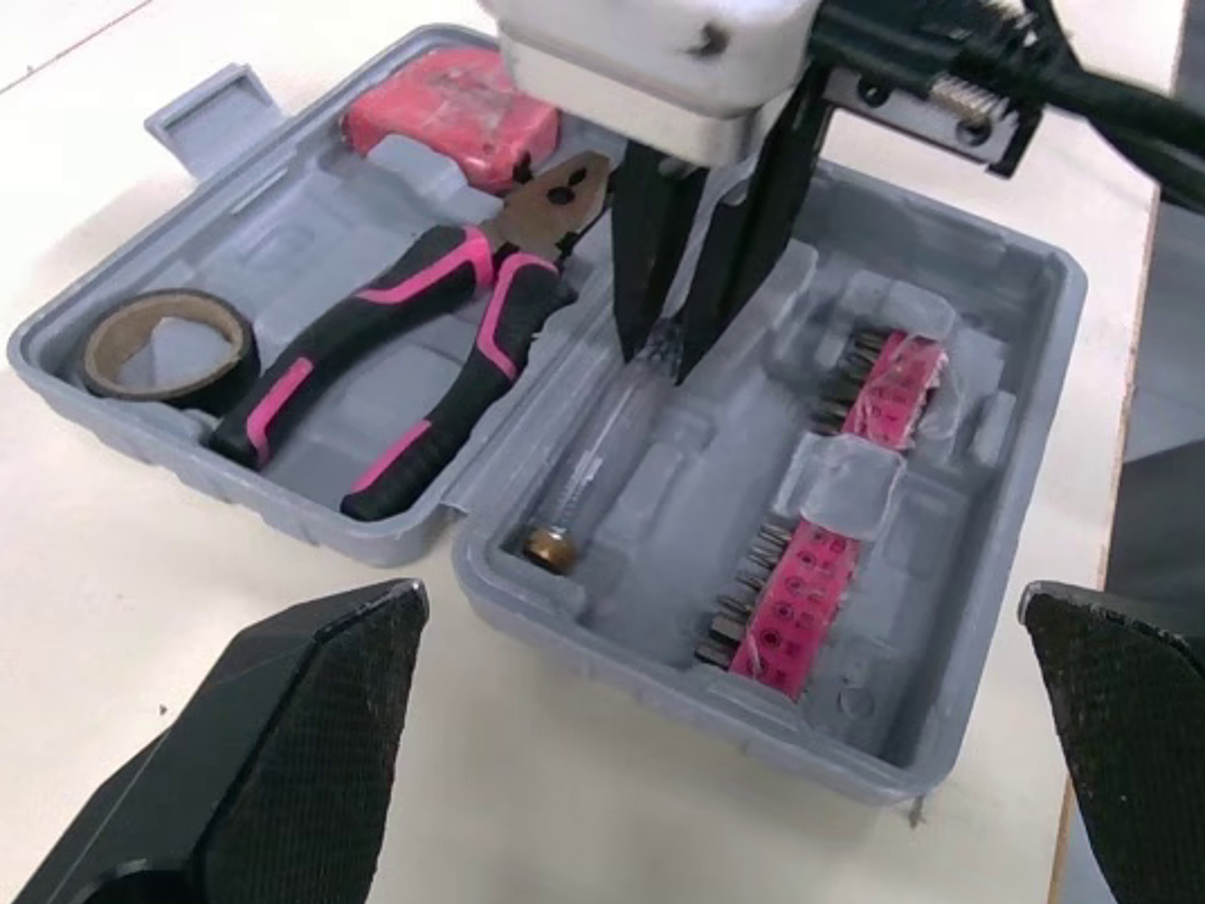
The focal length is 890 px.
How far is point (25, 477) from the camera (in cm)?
22.2
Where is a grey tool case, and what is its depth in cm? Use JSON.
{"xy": [295, 219], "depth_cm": 26.9}
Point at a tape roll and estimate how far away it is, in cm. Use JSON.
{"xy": [127, 327], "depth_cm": 23.6}
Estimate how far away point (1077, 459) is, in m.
0.261
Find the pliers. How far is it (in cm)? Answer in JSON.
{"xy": [515, 252], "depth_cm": 26.1}
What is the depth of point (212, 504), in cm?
22.0
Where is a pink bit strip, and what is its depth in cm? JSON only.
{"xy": [291, 381], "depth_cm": 22.1}
